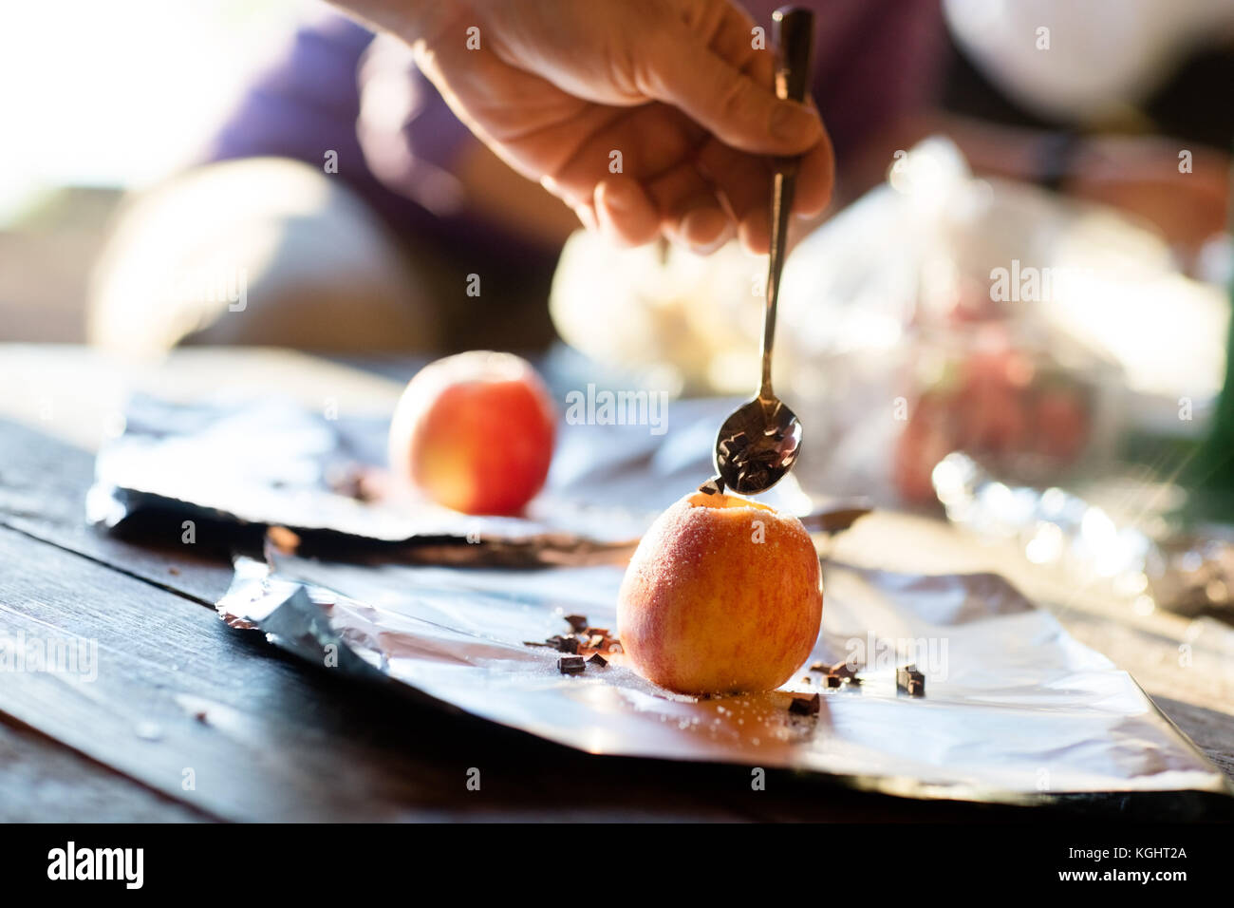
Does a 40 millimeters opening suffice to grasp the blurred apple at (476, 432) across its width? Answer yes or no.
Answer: No
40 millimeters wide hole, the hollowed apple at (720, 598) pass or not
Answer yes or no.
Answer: No
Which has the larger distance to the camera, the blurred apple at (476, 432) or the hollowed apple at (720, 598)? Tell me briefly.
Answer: The blurred apple is the more distant one.
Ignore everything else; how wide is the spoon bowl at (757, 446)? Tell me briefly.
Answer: The spoon bowl at (757, 446): about 29 millimeters.
